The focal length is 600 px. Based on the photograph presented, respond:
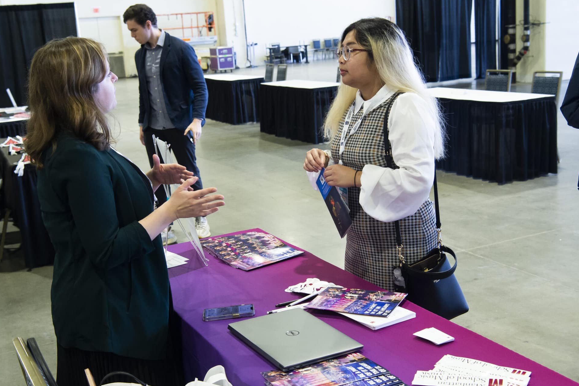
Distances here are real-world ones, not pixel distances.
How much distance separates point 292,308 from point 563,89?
37.0ft

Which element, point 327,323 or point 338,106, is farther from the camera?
point 338,106

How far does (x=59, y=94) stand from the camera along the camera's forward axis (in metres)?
1.44

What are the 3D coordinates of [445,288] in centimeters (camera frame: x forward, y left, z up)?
(189, -49, -30)

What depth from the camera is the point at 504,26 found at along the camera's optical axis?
1358 centimetres

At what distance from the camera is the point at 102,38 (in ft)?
63.5

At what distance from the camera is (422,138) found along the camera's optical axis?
1.79 m

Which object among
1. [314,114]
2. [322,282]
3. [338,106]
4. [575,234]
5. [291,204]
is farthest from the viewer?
[314,114]

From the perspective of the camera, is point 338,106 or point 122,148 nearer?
point 338,106

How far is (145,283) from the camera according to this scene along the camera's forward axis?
62.1 inches

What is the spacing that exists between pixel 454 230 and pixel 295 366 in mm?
3299

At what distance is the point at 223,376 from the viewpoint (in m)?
1.37

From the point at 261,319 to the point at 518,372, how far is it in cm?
64

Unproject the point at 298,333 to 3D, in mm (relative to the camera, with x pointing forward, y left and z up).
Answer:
(1482, -21, -347)

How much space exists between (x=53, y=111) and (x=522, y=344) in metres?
2.28

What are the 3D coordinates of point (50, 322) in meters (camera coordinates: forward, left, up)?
(3.31, 1.33, -0.72)

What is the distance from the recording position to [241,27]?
67.7ft

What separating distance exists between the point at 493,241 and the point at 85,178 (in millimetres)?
3349

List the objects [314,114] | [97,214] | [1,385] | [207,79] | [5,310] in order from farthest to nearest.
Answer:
[207,79]
[314,114]
[5,310]
[1,385]
[97,214]

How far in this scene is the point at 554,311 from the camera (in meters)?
3.07

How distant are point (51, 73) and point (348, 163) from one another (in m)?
0.97

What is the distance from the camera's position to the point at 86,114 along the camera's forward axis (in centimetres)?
145

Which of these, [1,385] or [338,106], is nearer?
[338,106]
